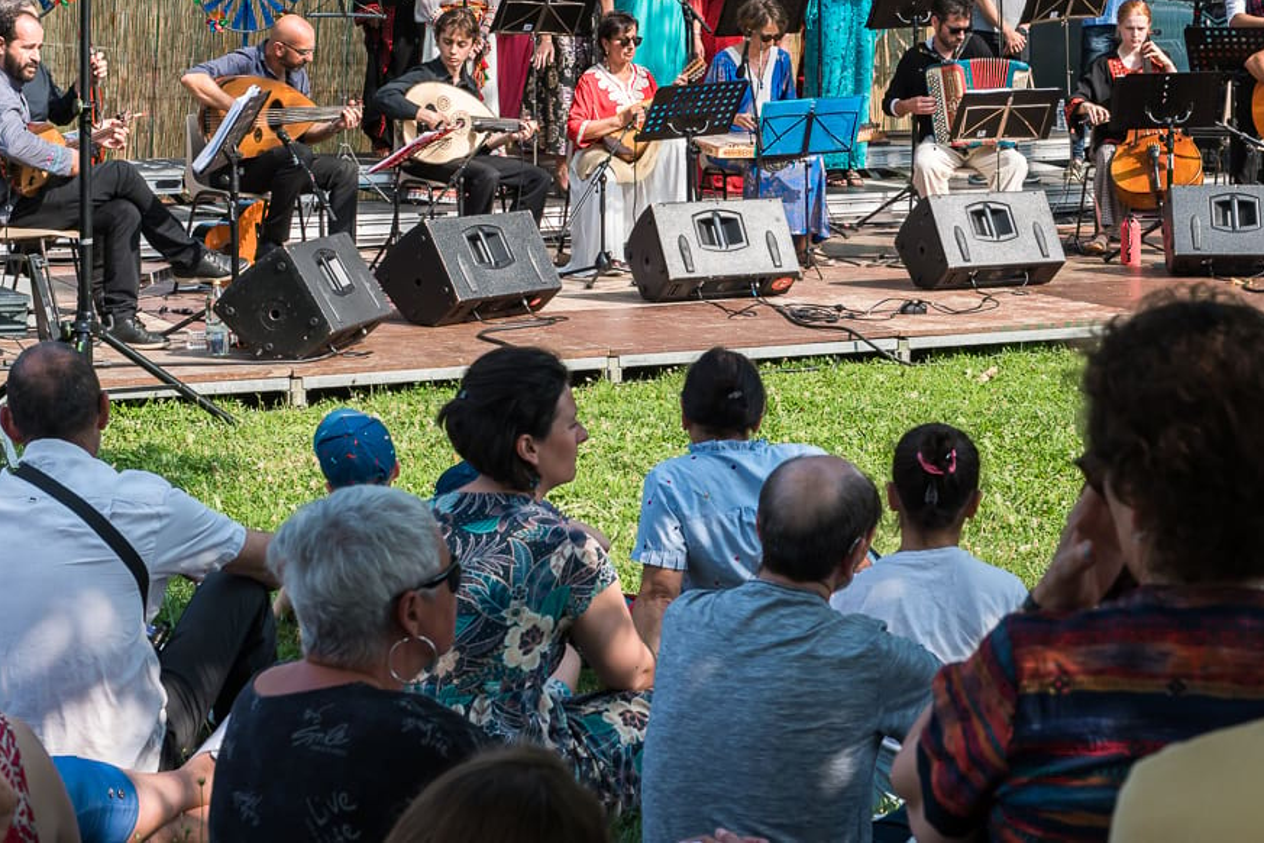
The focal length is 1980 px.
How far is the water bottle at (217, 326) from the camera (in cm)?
843.8
